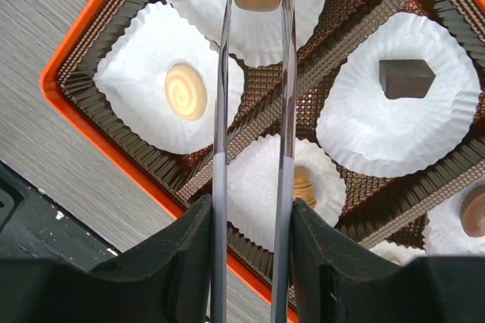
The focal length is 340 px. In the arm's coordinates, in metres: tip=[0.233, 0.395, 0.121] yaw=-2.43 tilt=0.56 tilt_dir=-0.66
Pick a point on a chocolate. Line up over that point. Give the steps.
Chocolate: pixel (406, 74)
Spot straight below the gripper: (268, 147)
Offset right in the picture ≈ 0.081 m
Offset up in the picture ≈ 0.051 m
Picture right, in the arm's axes = (cos(yaw), sin(yaw)) = (cos(-2.43), sin(-2.43)) = (-0.757, -0.653)
Picture up, in the arm's axes = (-sin(yaw), cos(yaw)) = (0.653, -0.757)
Move = offset right × picture right + offset up × picture up = 0.081 × (-0.757, -0.653) + 0.051 × (0.653, -0.757) = (-0.028, -0.091) m
New position = tip + move = (0.233, 0.395) + (-0.028, -0.091) = (0.205, 0.304) m
Length of the move = √((-0.028)² + (-0.091)²) = 0.095 m
Lined up before moving (within 0.02 m)? 0.095 ≥ 0.02, so no
